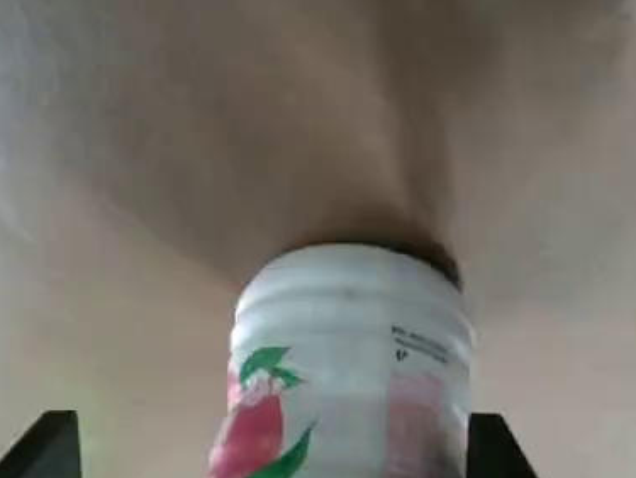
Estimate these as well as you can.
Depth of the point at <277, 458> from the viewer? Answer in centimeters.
Roughly 13.3 centimeters.
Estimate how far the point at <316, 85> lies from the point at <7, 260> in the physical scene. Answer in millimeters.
My estimate is 123 millimeters.
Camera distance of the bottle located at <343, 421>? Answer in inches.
Somewhere near 5.3 inches.
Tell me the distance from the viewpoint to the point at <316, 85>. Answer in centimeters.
12.9 centimeters, roughly.
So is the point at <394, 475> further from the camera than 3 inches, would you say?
Yep
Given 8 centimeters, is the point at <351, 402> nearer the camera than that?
Nope
